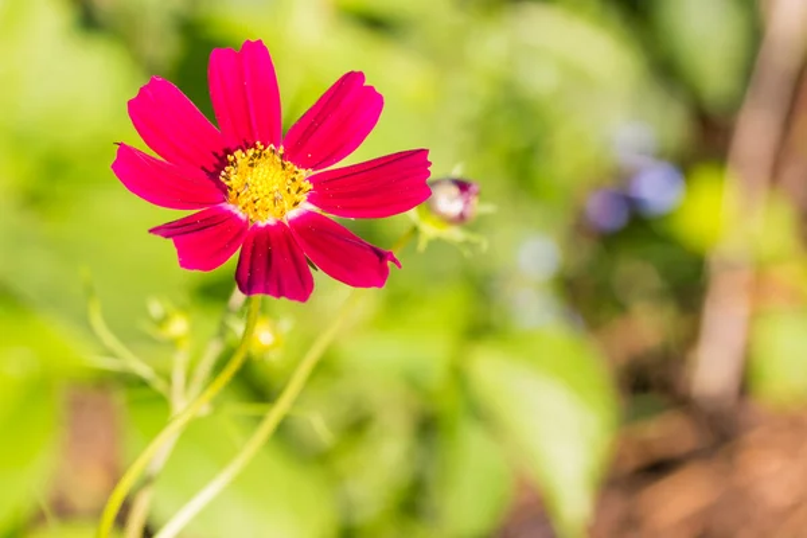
Q1. Set the gripper width for the pink cosmos flower at (268, 176): how wide is it?
A1. 6.0 cm

Q2. Please work out how wide the flower disc florets is.
A2. 1.9 cm

Q3. how far away is the pink cosmos flower at (268, 176) from the camera in this shot
A3. 33.8 cm

Q4. Tell me how long the magenta petal at (374, 186) is, end to end.
A4. 2.5 cm

